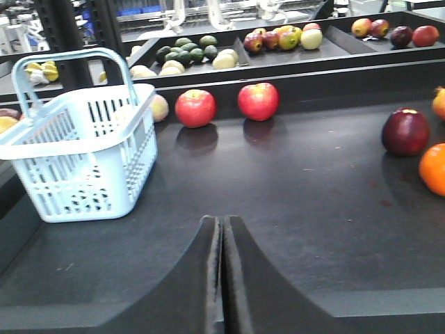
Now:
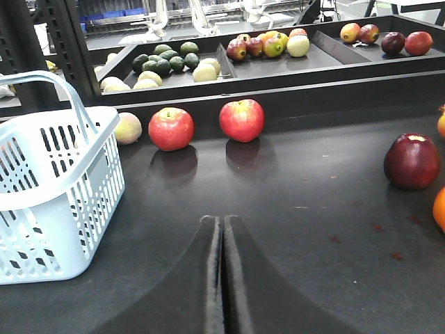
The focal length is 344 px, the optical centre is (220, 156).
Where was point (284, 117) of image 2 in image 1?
[296, 101]
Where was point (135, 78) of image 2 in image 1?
[158, 67]
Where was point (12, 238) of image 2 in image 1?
[75, 177]
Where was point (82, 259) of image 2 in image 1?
[128, 202]
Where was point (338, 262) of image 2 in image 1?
[336, 207]
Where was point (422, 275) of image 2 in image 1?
[405, 216]
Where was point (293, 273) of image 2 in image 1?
[299, 214]
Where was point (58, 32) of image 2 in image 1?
[97, 22]
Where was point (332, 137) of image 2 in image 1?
[339, 117]
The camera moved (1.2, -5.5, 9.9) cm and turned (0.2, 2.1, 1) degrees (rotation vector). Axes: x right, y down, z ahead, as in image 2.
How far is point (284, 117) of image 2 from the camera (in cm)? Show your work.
Same point in image 1: (296, 101)
Lens distortion: small
Without the rotation = (296, 101) rotated by (-0.2, -2.1, -1) degrees = (282, 101)
Shift in y = 101 − 117 = -16 px
Pixels from centre = 101 − 156 = -55 px
Depth = (focal length × move down − pixels from centre × move ahead) / shift = (344 × (-5.5) − (-55) × 9.9) / (-16) = (-1892 − (-544.5)) / (-16) = -1347.5 / (-16) = 84.2 cm
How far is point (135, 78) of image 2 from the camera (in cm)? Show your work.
Same point in image 1: (158, 67)
Lens distortion: small
Without the rotation = (158, 67) rotated by (-0.2, -2.1, -1) degrees = (143, 69)
Shift in y = 69 − 78 = -9 px, too small to triangulate
Depth ≈ 131.2 cm
